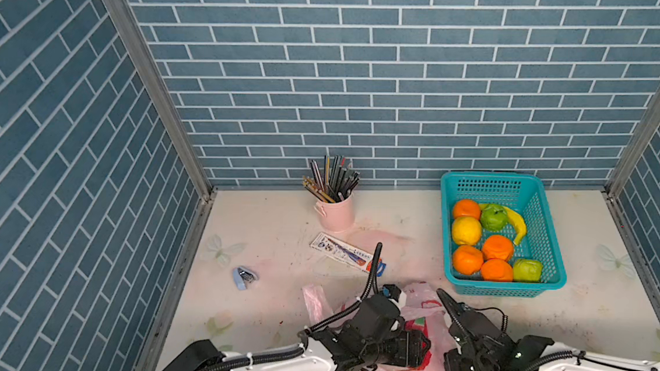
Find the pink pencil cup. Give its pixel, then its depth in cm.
(335, 217), 108.1 cm
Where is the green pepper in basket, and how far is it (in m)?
(494, 215), 1.097 m
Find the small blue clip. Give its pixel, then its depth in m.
(242, 275), 1.025 m
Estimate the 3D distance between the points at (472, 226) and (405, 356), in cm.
41.3
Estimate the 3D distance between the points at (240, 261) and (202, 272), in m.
0.09
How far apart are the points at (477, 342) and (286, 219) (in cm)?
68.4
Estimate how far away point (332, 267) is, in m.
1.07
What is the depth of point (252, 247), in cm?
109.8
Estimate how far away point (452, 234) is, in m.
1.08
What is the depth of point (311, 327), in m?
0.70
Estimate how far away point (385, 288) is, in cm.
80.9
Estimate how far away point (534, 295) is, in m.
0.99
